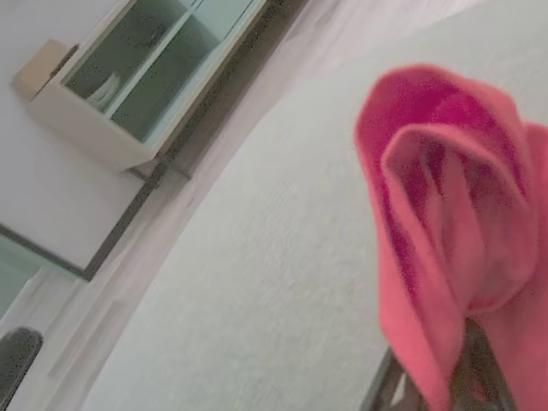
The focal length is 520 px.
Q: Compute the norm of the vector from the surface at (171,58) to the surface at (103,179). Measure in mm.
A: That's roughly 541mm.
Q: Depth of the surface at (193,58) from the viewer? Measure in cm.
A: 228.9cm, roughly.
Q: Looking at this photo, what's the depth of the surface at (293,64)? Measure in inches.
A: Roughly 82.2in.
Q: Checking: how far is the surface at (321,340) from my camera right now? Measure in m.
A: Somewhere near 0.288m.
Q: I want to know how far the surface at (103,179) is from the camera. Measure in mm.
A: Approximately 2341mm.
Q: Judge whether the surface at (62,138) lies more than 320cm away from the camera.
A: no
